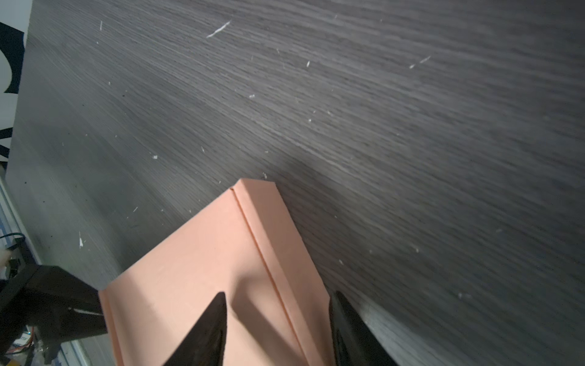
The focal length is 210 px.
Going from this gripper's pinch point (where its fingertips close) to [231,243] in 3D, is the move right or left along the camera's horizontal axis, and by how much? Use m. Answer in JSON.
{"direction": "left", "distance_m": 0.022}

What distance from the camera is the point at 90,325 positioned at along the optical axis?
171 mm

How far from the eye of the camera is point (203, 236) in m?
0.105

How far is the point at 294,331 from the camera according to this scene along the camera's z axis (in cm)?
8.3

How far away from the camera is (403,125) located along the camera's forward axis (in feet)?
0.340

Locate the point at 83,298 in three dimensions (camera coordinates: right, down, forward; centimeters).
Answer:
(-14.8, 8.0, 15.4)

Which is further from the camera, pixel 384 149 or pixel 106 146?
pixel 106 146

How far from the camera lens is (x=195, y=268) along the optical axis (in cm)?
10.8

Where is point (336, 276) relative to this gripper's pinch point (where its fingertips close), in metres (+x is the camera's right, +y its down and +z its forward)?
(0.034, 0.000, 0.024)

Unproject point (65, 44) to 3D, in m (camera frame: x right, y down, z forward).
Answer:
(-0.287, -0.177, 0.276)

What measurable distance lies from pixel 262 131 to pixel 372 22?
0.084 metres

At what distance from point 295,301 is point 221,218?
48 mm

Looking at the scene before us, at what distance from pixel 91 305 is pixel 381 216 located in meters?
0.216

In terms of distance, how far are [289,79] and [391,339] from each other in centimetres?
15.0

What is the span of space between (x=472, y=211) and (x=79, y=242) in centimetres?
38.7

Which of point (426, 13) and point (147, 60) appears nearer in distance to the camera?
point (426, 13)

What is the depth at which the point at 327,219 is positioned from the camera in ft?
0.397

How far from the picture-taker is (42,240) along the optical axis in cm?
31.8

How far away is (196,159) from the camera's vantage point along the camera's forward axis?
16.8 centimetres

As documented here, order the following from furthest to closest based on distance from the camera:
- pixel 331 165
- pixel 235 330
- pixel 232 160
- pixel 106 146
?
pixel 106 146, pixel 232 160, pixel 331 165, pixel 235 330

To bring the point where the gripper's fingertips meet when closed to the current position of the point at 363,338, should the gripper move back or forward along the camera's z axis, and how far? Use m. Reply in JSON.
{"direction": "back", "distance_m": 0.029}

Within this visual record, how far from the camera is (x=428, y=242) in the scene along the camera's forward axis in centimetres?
9.9

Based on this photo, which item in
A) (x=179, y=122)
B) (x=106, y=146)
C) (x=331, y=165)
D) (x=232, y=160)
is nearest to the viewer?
(x=331, y=165)

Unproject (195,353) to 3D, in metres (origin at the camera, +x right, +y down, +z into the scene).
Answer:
(-0.025, 0.047, 0.062)

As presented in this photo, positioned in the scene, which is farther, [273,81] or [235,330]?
[273,81]

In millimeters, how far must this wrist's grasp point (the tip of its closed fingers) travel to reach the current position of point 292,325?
13

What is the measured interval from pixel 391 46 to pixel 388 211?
0.263 feet
